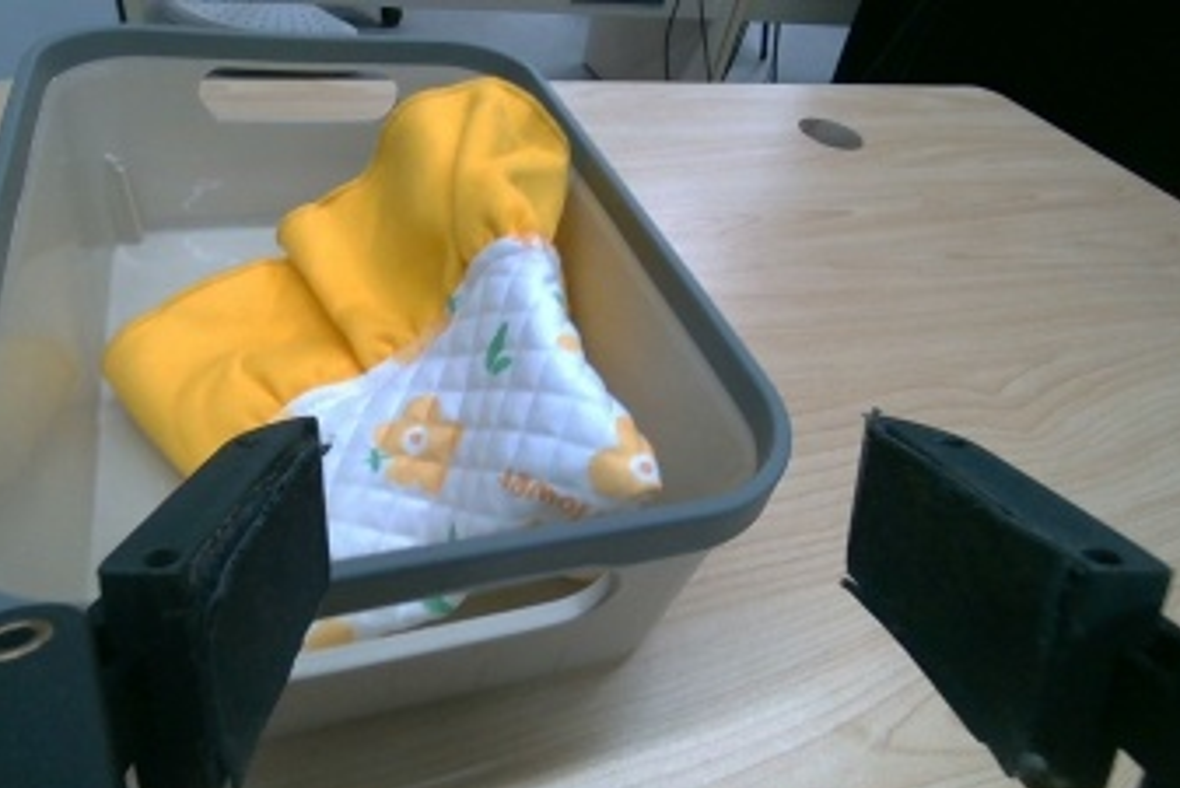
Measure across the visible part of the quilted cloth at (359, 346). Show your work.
Actual span ≈ 14.5 cm
Endpoints: (132, 411), (566, 288)
Apparent span = √((566 - 132)² + (411 - 288)²) = 451 px
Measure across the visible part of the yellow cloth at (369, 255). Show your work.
Actual span ≈ 17.1 cm
Endpoints: (149, 431), (544, 117)
Apparent span = √((544 - 149)² + (431 - 117)²) = 505 px
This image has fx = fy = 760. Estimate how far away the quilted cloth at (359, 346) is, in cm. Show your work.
Distance from the camera = focal length · actual span / apparent span = 760 · 14.5 / 451 = 24.4 cm
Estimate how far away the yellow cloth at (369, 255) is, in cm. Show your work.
Distance from the camera = focal length · actual span / apparent span = 760 · 17.1 / 505 = 25.7 cm
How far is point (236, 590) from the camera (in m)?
0.072
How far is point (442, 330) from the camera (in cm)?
24.2
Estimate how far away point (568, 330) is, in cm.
21.1
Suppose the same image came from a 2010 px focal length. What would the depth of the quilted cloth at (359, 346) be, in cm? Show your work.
Distance from the camera = focal length · actual span / apparent span = 2010 · 14.5 / 451 = 64.6 cm
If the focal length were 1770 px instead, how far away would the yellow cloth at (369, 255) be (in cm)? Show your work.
Distance from the camera = focal length · actual span / apparent span = 1770 · 17.1 / 505 = 59.9 cm
